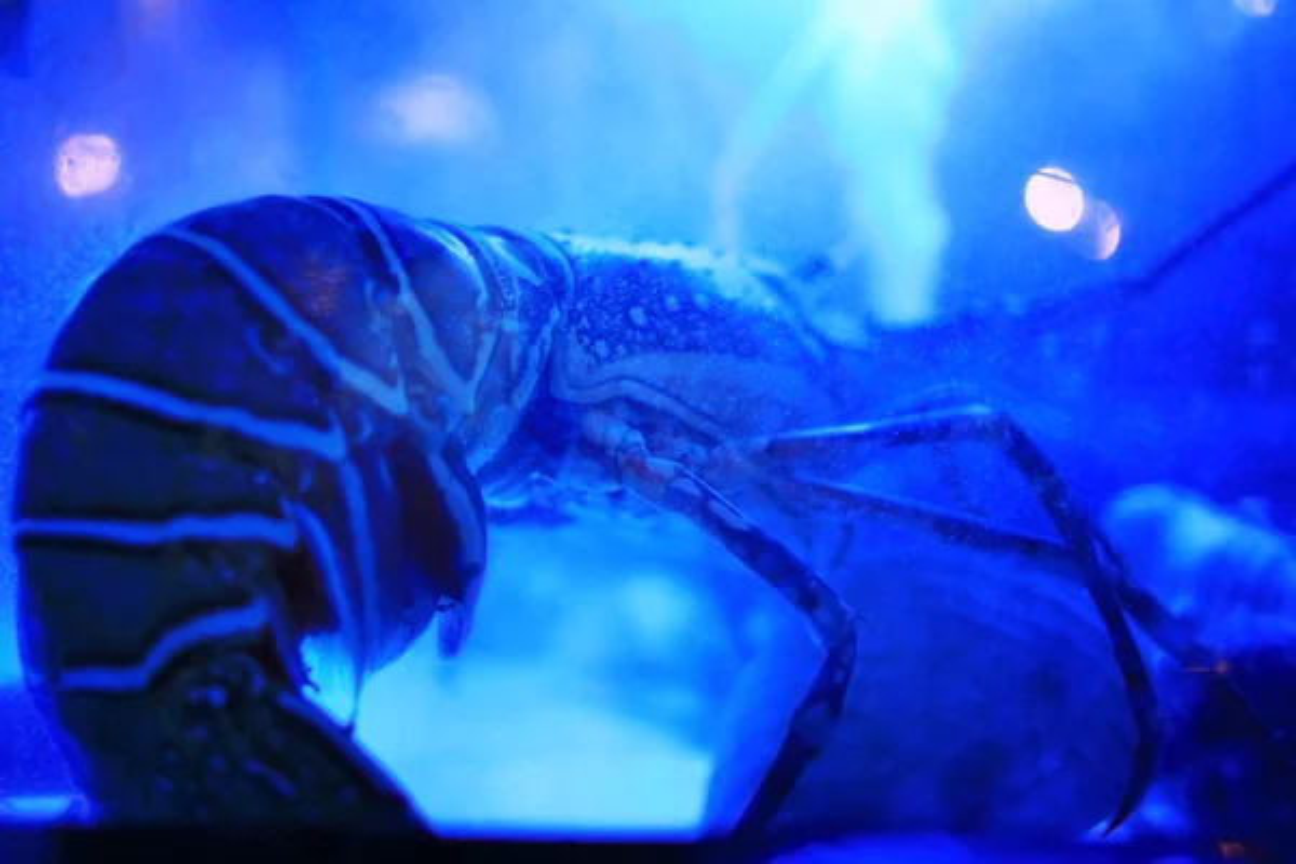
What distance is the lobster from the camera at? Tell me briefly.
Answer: Around 39 centimeters.
